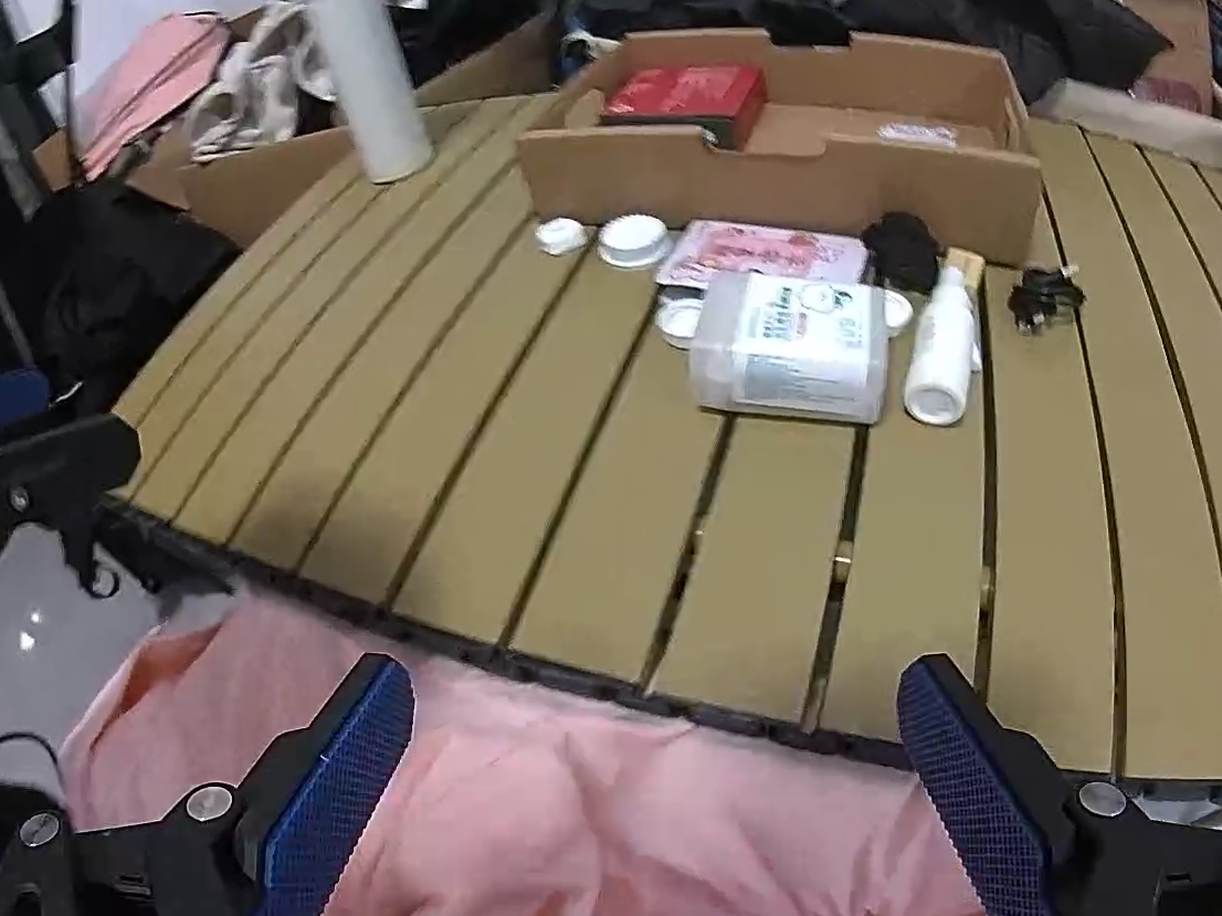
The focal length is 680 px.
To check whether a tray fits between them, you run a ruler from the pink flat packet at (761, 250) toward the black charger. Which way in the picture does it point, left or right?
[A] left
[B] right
B
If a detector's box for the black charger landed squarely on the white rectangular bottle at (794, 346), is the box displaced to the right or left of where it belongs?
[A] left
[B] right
A
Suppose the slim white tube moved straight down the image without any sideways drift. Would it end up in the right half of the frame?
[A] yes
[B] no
A
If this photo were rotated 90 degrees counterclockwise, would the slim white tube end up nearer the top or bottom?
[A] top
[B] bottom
A
